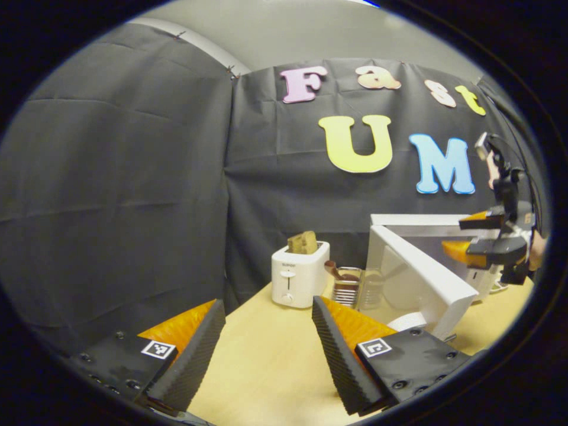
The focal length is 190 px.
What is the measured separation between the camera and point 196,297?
26.81 inches

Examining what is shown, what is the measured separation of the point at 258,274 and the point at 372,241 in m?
0.695

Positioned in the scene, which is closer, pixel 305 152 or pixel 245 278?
pixel 305 152

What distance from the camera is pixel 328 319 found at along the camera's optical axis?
101 millimetres

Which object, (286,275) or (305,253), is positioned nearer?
(286,275)

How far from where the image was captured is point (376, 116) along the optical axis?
0.742 metres

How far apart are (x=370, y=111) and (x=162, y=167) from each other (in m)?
0.996

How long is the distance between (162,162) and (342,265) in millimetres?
896

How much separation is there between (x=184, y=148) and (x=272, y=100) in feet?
2.007

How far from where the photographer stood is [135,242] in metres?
0.479

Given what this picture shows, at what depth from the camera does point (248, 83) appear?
1000 mm

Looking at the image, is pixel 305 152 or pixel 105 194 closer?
pixel 105 194

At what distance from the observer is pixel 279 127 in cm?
89.1

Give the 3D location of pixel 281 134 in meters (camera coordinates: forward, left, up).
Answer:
(0.880, 0.003, 0.449)

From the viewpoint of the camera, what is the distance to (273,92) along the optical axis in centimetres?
93.1

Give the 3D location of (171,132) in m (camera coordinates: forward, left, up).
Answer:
(0.615, 0.456, 0.383)

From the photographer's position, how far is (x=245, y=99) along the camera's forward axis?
98.0 centimetres

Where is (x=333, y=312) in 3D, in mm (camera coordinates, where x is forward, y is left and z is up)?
(113, -36, -78)

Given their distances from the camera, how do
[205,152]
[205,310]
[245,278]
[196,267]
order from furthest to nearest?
[245,278] > [205,152] > [196,267] > [205,310]

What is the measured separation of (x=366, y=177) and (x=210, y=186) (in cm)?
70.7

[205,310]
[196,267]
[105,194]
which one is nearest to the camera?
[205,310]

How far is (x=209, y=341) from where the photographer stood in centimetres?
8.5

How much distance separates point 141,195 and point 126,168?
0.123 m
